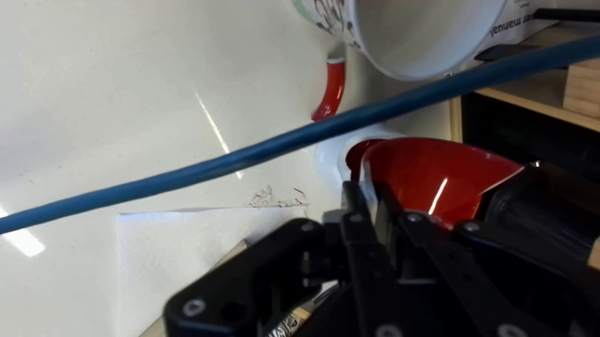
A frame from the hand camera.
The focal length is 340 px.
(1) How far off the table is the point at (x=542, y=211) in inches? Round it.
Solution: 3 in
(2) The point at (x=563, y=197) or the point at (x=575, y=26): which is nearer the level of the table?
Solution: the point at (x=575, y=26)
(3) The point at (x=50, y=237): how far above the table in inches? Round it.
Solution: 0 in
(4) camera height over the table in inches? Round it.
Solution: 10 in
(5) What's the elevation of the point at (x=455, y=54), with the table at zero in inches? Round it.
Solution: 4 in
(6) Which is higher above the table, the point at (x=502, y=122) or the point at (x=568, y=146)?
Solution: the point at (x=568, y=146)
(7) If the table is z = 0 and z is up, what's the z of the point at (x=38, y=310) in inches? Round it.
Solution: 0 in
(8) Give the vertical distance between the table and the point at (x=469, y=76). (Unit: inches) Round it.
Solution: 6 in
